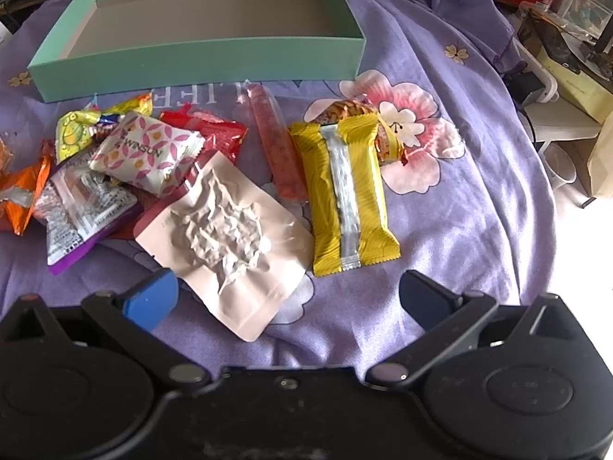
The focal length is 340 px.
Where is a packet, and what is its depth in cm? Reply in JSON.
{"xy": [339, 153], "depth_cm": 24.7}
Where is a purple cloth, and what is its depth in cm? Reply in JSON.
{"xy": [470, 206], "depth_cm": 29.3}
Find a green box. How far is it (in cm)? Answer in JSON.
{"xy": [259, 19], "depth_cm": 43.3}
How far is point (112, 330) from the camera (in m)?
0.066
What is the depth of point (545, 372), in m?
0.045
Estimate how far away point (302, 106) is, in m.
0.344
